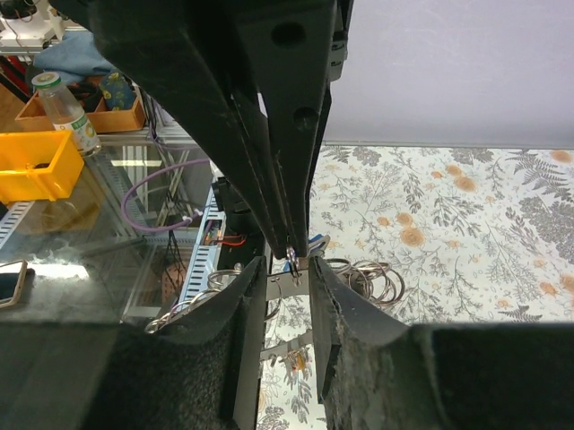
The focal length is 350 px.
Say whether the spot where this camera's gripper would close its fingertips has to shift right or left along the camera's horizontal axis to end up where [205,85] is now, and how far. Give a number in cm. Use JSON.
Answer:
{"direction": "left", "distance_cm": 2.1}

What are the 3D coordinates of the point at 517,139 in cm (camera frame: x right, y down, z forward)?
(52.2, -18.4, 79.8)

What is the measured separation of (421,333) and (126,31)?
0.081 metres

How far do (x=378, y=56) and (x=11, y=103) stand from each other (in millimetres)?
2183

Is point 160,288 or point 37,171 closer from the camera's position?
point 160,288

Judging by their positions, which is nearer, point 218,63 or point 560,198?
point 218,63

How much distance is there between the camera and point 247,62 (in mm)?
90

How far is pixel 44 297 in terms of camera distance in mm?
532

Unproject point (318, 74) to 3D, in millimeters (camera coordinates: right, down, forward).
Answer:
(8, -38, 92)

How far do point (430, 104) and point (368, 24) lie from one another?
22.3 centimetres

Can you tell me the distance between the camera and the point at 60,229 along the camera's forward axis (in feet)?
2.036

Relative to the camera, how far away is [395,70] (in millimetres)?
697

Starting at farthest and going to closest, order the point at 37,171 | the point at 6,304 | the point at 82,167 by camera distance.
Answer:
the point at 82,167, the point at 37,171, the point at 6,304

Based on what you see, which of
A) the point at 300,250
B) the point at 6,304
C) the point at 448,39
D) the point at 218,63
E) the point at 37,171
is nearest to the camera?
the point at 218,63

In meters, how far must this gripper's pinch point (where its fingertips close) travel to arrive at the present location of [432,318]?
0.422

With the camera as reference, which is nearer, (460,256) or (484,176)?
(460,256)

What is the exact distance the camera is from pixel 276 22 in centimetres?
7.5

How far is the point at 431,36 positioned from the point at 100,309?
73.4 cm

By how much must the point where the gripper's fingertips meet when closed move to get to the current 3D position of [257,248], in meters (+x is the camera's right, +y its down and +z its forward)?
(-0.052, 0.030, 0.426)

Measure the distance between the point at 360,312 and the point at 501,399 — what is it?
0.056 metres

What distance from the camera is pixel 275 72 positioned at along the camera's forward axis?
90 millimetres

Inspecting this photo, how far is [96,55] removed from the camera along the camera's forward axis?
0.856 m

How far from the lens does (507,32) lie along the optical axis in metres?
0.632

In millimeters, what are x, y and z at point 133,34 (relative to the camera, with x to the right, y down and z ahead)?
(-34, -40, 74)

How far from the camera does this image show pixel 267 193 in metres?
0.135

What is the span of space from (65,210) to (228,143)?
67.0 cm

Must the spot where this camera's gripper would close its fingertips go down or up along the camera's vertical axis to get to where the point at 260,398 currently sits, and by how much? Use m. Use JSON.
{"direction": "down", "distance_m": 0.205}
